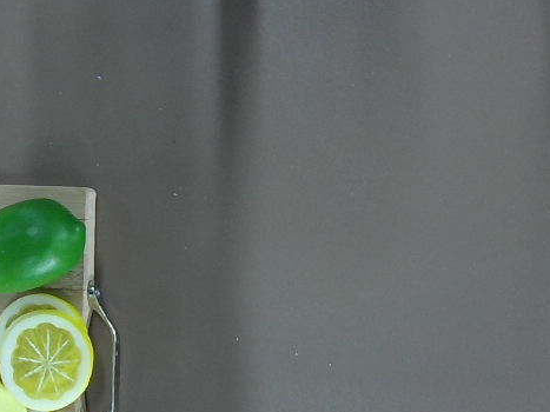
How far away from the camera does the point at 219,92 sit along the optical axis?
1.148 feet

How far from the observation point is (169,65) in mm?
350

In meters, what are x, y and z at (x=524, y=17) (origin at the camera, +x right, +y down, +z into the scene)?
(0.154, -0.117, 0.348)

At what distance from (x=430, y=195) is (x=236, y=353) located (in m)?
0.16

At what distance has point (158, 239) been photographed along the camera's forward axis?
0.35 metres

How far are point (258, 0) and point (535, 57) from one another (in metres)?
0.17

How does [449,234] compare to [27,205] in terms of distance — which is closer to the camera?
[27,205]

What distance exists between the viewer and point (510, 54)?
348mm

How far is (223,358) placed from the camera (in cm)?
34.8

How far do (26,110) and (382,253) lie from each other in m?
0.25

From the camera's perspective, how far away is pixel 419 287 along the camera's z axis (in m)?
0.35

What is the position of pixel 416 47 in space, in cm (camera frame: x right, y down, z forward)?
(8.8, -9.9, 34.9)

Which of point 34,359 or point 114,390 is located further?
point 114,390

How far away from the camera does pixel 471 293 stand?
0.35 metres

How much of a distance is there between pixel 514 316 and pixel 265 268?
157 mm

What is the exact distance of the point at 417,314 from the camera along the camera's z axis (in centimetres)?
34.7

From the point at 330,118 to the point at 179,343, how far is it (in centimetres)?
17.4

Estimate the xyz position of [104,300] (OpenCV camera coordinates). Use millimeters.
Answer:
(-112, 62, 349)

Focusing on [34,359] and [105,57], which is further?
[105,57]

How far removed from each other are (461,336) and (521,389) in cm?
4.9

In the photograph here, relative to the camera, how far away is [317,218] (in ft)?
1.14
